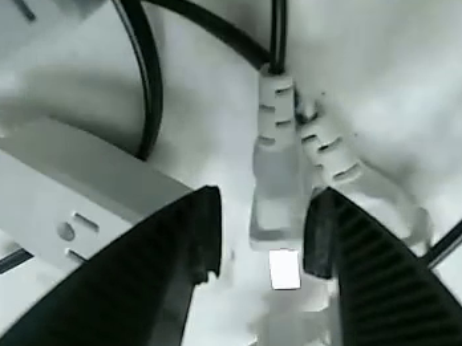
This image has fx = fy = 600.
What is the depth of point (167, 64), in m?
0.140
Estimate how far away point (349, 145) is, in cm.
14.0
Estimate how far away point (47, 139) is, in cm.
14.2
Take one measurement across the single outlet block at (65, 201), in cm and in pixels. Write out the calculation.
True size ~ 3.3 cm
Opposite edges: (34, 256), (102, 140)
Apparent size = sqrt((102 - 34)**2 + (256 - 140)**2) = 134 px
